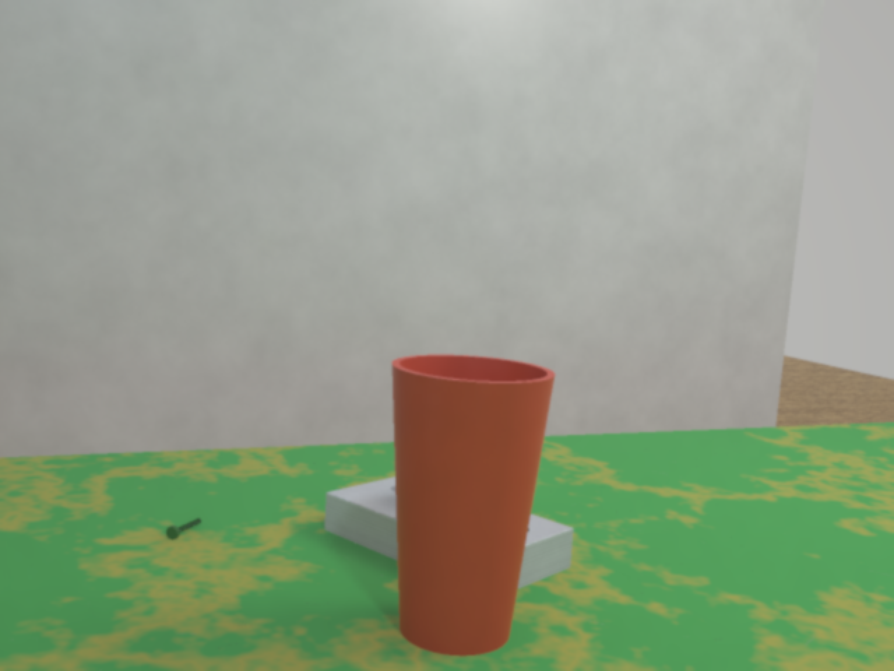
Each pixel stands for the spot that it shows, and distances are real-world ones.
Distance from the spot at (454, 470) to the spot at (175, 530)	19.1 centimeters
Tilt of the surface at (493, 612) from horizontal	85°
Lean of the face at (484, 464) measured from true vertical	5°
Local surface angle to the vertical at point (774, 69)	0°
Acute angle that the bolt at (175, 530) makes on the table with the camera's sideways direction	68°
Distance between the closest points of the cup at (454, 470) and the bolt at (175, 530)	13.9 centimeters
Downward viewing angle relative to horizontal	7°
